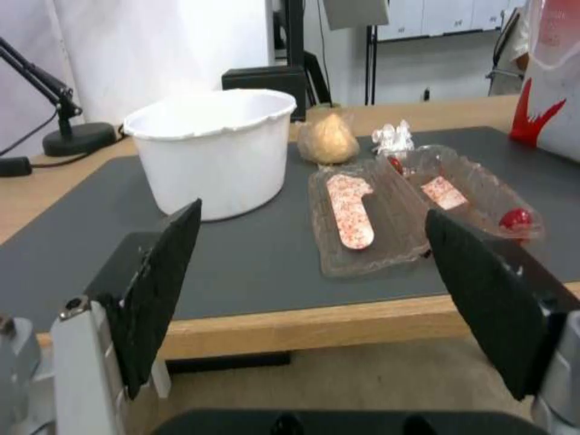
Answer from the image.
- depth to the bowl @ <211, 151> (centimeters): 31.9
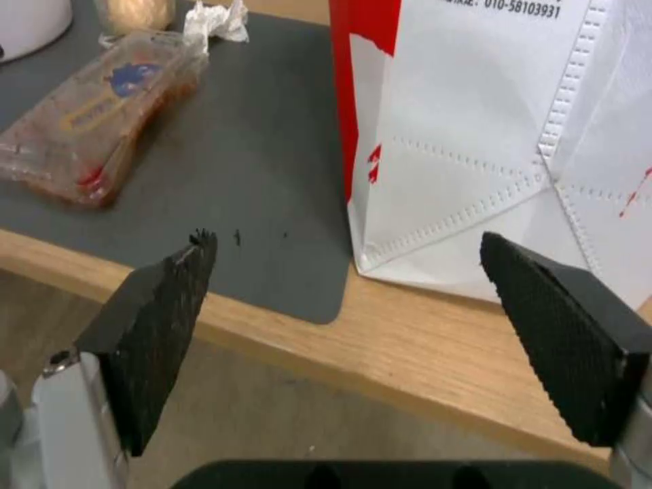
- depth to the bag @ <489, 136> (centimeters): 18.8
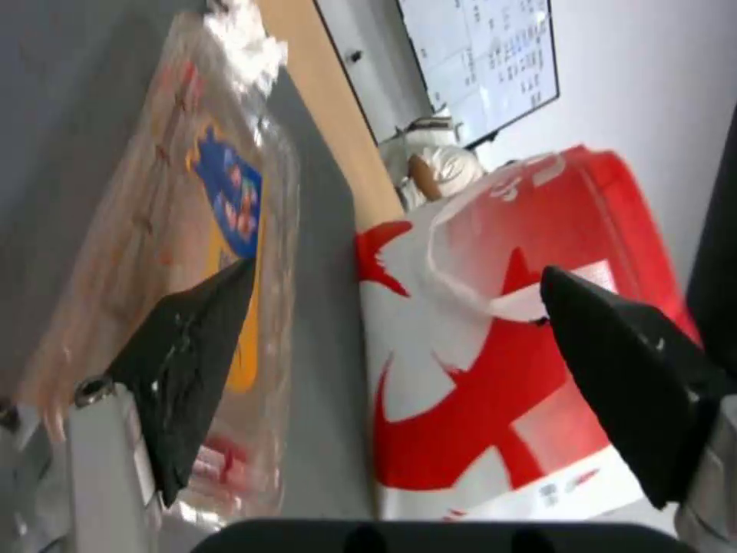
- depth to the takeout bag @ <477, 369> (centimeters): 31.5
